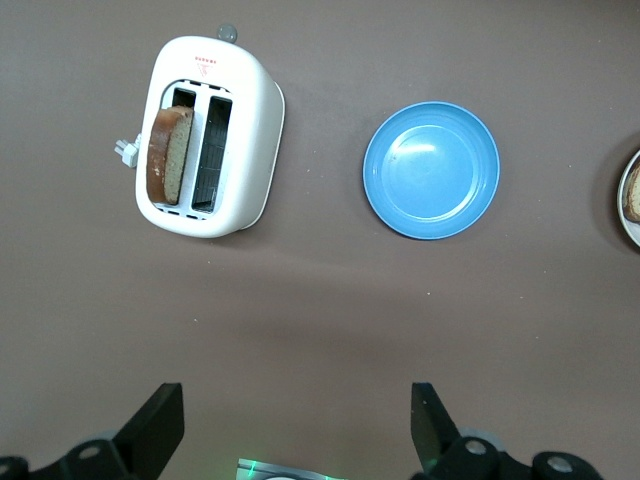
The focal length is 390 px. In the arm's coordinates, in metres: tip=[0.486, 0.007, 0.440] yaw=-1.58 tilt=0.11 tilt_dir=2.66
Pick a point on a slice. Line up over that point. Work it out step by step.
Slice: at (172, 125)
Going straight down, the gripper lands at: (330, 232)
Offset right in the picture ≈ -0.151 m
Offset up in the picture ≈ 0.141 m
Picture right, in the arm's axes = (cos(yaw), sin(yaw)) = (cos(-1.58), sin(-1.58)) = (-0.009, -1.000)
Picture up, in the arm's axes = (-sin(yaw), cos(yaw)) = (1.000, -0.009)
Move = offset right × picture right + offset up × picture up = -0.151 × (-0.009, -1.000) + 0.141 × (1.000, -0.009) = (0.142, 0.150) m
New position = tip + move = (0.486, 0.007) + (0.142, 0.150) = (0.628, 0.157) m
Distance to move = √(0.142² + 0.150²) = 0.207 m
Lined up already (within 0.02 m)? 0.207 ≥ 0.02, so no
